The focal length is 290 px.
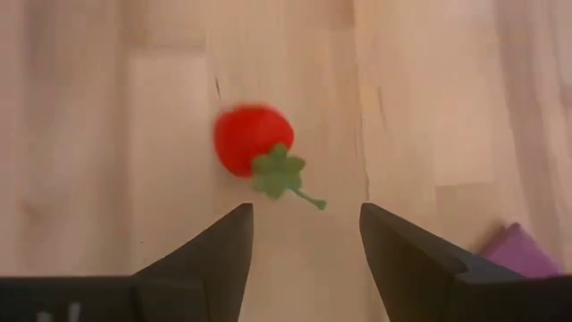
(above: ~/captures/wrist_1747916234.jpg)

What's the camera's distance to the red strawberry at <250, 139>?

13.9 centimeters

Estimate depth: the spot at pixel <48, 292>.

3.4 centimeters

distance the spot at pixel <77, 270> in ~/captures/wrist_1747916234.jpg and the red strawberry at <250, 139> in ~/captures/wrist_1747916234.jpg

11.0 centimeters

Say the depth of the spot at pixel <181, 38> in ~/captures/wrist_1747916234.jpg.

16.7 centimeters

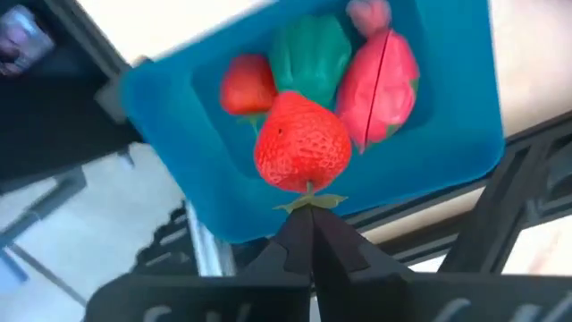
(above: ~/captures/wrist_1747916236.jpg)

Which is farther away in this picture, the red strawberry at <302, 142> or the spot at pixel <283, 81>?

the spot at pixel <283, 81>

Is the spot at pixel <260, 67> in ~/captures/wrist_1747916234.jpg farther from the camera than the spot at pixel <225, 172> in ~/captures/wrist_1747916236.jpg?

no

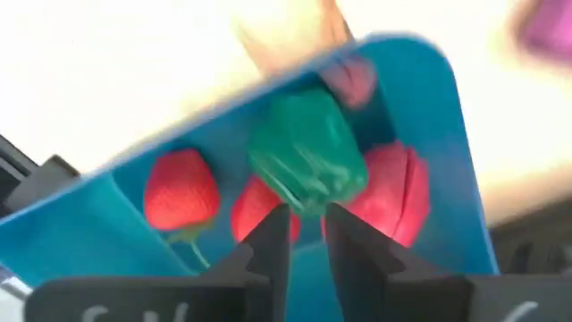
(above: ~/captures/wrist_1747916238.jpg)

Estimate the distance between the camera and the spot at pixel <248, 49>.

14.2 centimeters

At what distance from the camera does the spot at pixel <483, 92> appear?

14.3 centimeters

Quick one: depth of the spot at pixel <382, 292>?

6.1 centimeters

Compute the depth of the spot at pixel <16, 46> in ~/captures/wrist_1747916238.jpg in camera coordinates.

14.9 centimeters

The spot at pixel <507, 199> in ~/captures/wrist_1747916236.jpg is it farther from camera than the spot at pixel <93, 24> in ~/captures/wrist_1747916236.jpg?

no

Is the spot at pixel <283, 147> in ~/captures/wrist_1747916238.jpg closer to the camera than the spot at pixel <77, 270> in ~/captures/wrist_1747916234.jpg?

yes

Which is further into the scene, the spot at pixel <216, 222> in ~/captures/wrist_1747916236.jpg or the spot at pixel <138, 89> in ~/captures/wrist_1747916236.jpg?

the spot at pixel <216, 222> in ~/captures/wrist_1747916236.jpg

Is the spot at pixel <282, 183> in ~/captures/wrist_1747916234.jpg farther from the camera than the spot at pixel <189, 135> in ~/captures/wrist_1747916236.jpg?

no

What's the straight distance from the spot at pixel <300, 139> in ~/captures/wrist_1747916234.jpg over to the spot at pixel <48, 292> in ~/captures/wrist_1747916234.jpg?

14.7 centimeters

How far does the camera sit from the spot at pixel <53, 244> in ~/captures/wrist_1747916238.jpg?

14.1 centimeters

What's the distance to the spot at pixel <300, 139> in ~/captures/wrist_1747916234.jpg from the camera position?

17.3 centimeters

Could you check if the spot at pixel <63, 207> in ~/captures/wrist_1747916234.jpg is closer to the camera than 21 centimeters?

yes

